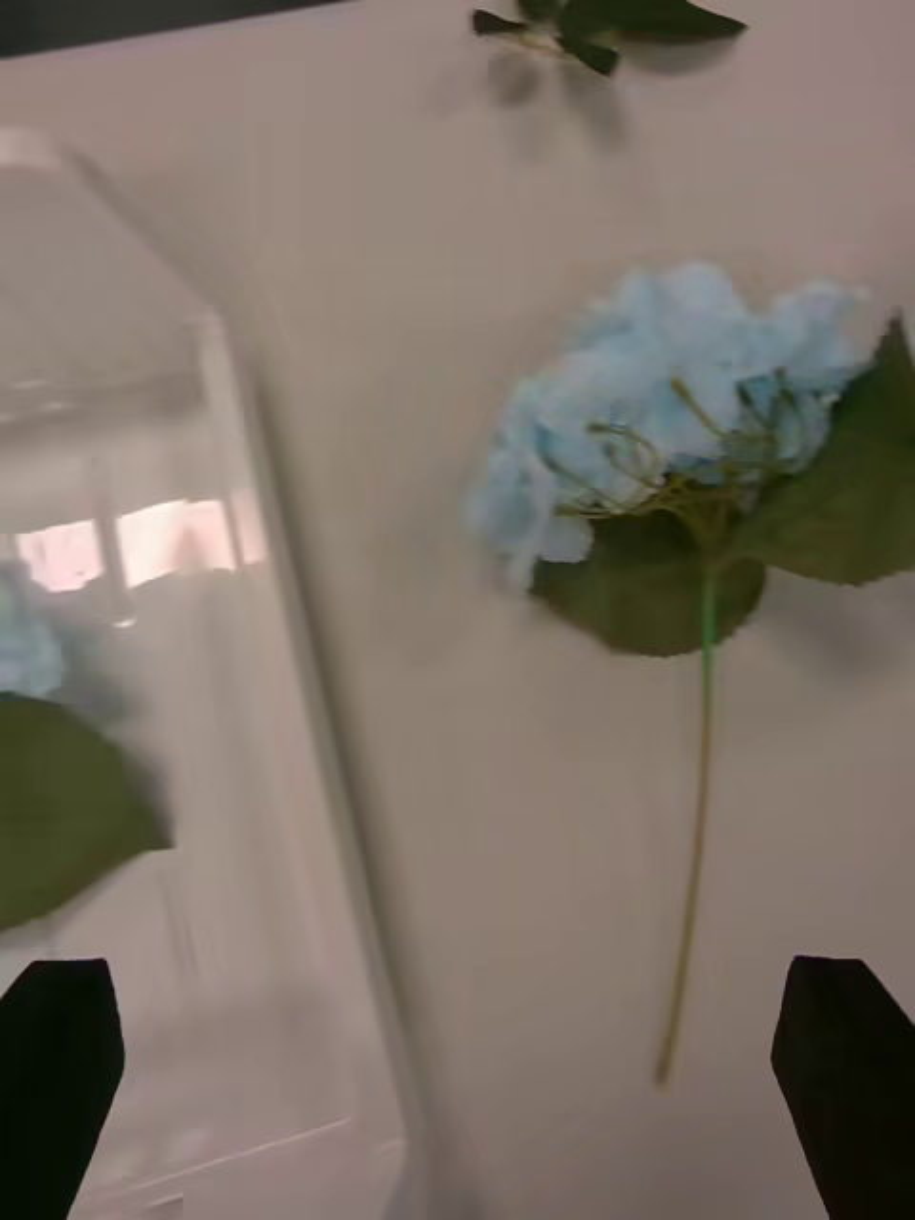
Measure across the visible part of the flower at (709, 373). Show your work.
Real span: about 14.4 cm
Opposite edges: (483, 472), (843, 315)
Apparent span = sqrt((843 - 483)^2 + (472 - 315)^2) = 393 px
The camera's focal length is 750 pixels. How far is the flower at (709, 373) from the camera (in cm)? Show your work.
Depth = focal length * real span / apparent span = 750 * 14.4 / 393 = 27.5 cm
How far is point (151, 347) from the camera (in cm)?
31.9
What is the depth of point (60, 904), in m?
0.287
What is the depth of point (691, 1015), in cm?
30.0
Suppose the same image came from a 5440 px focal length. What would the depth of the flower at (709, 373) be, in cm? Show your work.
Depth = focal length * real span / apparent span = 5440 * 14.4 / 393 = 199.3 cm
